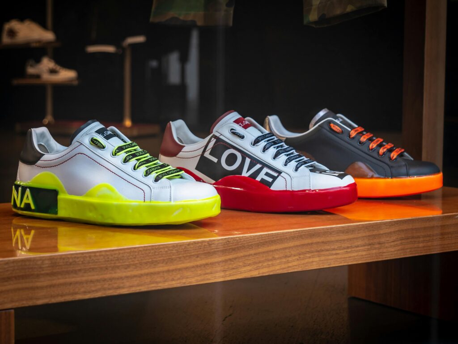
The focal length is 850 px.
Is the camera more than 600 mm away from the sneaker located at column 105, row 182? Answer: Yes.
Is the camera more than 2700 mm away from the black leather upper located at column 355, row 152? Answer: No.
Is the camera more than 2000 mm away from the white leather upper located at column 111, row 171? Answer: No.
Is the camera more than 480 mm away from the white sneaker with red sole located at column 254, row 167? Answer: Yes.
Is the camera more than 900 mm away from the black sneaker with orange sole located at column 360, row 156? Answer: Yes.
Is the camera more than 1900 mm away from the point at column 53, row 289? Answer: No.
